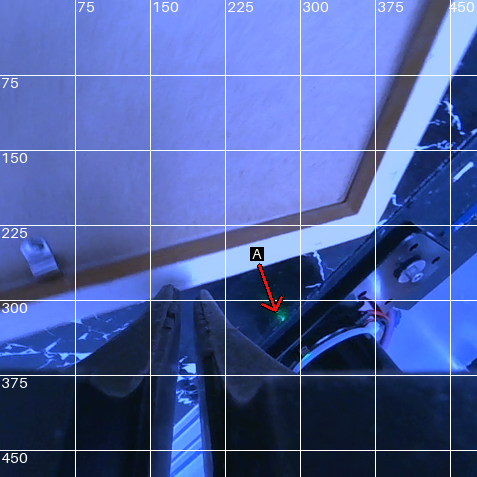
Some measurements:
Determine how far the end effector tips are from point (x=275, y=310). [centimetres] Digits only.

10.7

